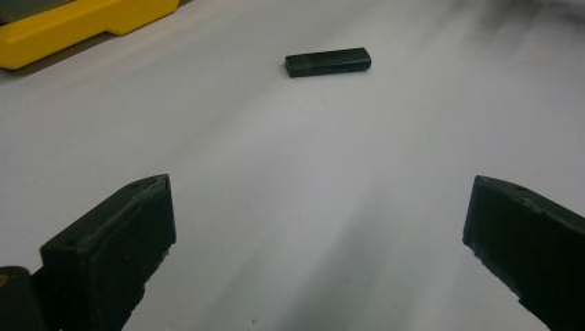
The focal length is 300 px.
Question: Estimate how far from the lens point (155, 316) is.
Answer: 117 mm.

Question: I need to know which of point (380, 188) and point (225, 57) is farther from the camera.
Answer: Point (225, 57).

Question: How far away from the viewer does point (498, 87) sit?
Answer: 229 mm.

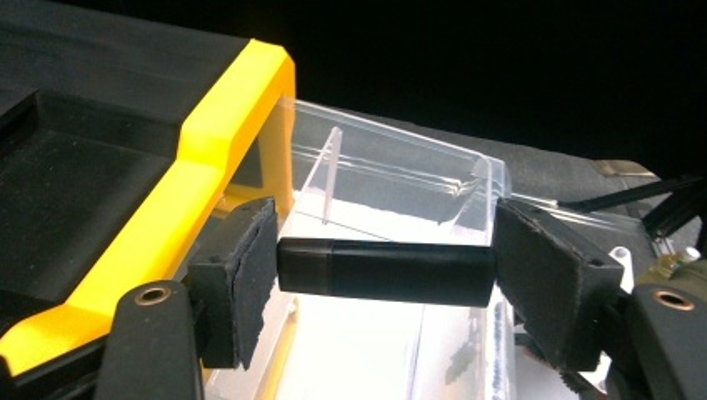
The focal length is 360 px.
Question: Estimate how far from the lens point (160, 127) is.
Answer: 117 mm.

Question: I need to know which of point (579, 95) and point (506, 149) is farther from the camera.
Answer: Point (506, 149).

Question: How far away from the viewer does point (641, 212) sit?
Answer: 1470 mm.

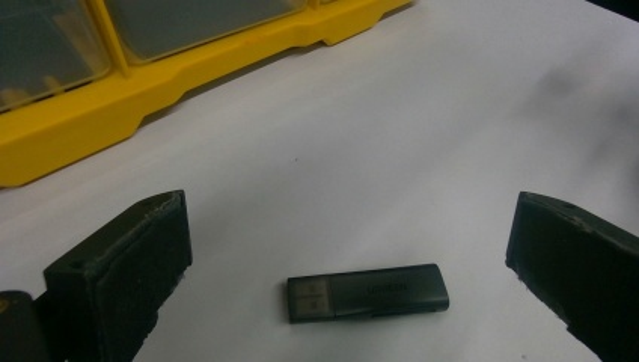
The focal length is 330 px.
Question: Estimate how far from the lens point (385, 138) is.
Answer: 186 mm.

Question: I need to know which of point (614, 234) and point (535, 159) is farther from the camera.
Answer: Point (535, 159).

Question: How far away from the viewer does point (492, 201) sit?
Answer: 168 mm.

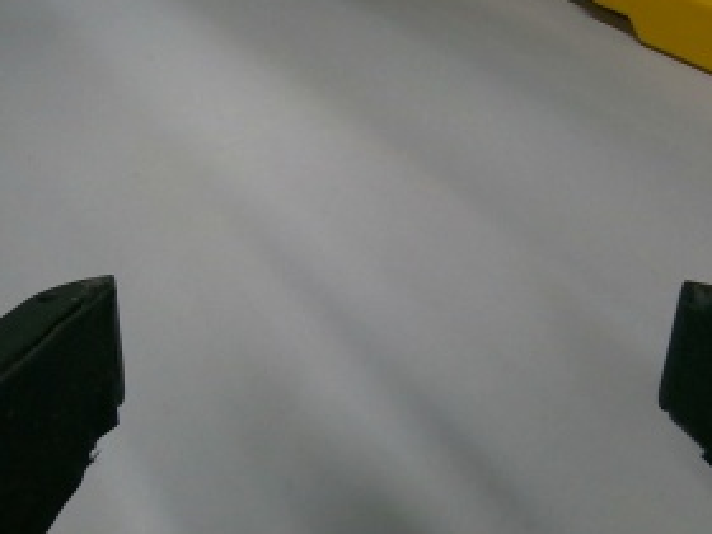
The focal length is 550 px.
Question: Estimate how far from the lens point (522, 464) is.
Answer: 138 mm.

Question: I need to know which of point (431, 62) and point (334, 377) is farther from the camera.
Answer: Point (431, 62).

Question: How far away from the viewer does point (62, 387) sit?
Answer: 73 mm.

